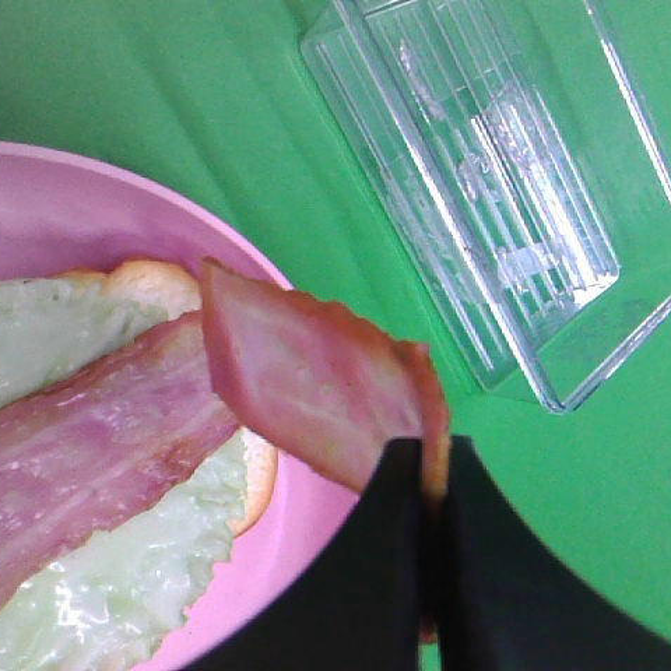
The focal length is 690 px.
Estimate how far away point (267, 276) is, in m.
0.23
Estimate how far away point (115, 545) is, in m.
0.20
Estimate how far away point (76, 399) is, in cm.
19.5
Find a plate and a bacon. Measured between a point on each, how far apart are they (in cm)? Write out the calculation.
Plate: at (58, 210), depth ≈ 21.1 cm
Bacon: at (80, 455), depth ≈ 19.5 cm
Difference in the image plane ≈ 7.2 cm
Depth difference = 21.1 - 19.5 = 1.6 cm
Straight-line distance = √(difference in the image plane² + depth difference²) = √(7.2² + 1.6²) = 7.4 cm
